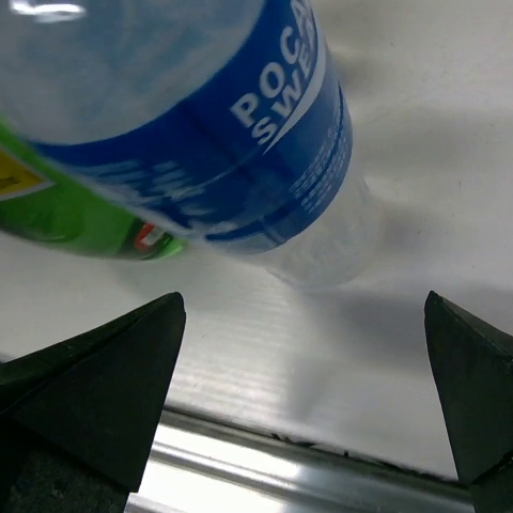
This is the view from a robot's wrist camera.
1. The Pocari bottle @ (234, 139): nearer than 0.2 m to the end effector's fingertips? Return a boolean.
True
